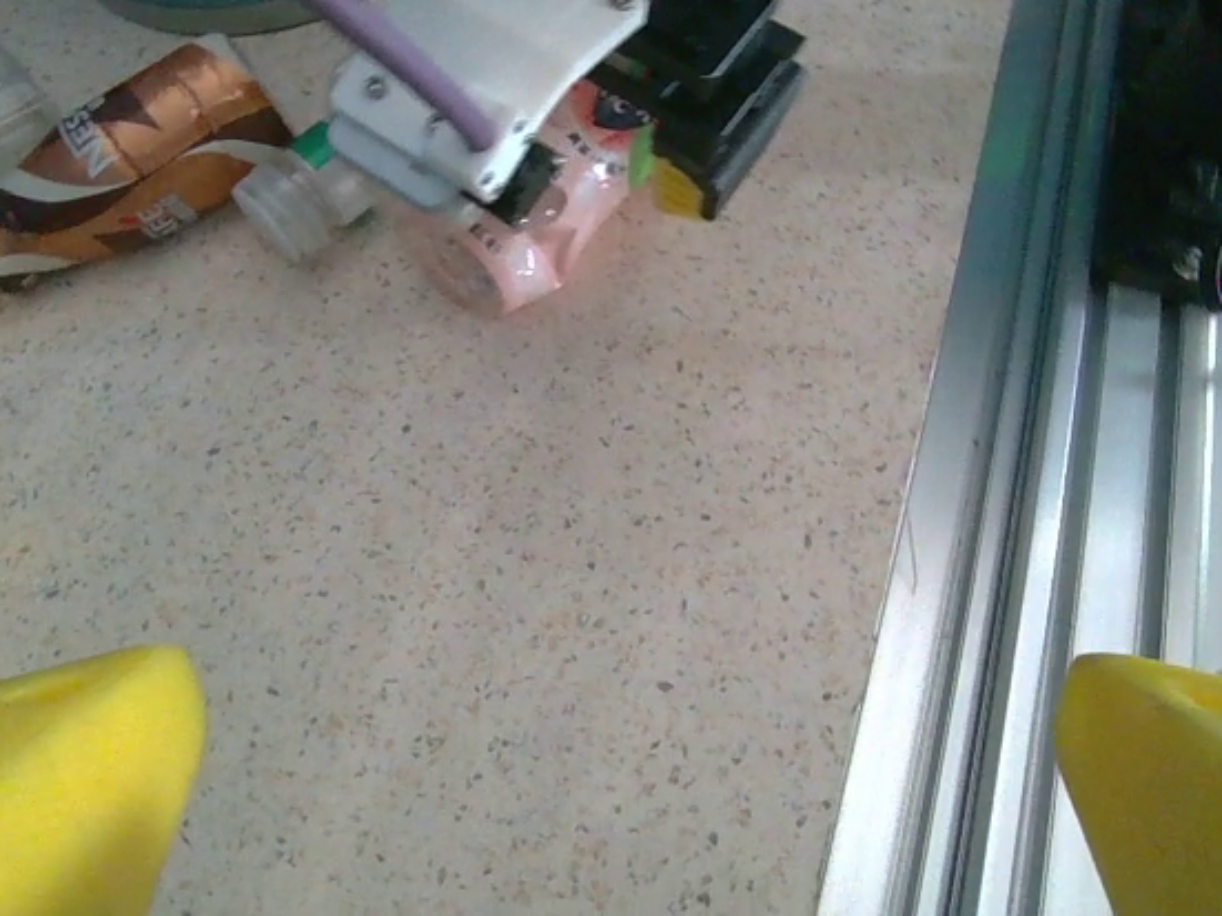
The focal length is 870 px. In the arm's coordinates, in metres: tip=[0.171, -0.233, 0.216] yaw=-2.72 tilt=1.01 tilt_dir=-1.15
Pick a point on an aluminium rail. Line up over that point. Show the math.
Aluminium rail: at (1012, 517)
Going straight down, the gripper lands at: (625, 828)
Offset right in the picture ≈ 0.143 m
Offset up in the picture ≈ 0.104 m
Picture right, in the arm's axes = (cos(yaw), sin(yaw)) = (cos(-2.72), sin(-2.72)) = (-0.912, -0.409)
Picture up, in the arm's axes = (-sin(yaw), cos(yaw)) = (0.409, -0.912)
Move = offset right * picture right + offset up * picture up = 0.143 * (-0.912, -0.409) + 0.104 * (0.409, -0.912) = (-0.088, -0.153) m
New position = tip + move = (0.171, -0.233) + (-0.088, -0.153) = (0.083, -0.386) m
Distance to move = sqrt((-0.088)^2 + (-0.153)^2) = 0.177 m
Lined up before the move (within 0.02 m)? 0.177 >= 0.02, so no
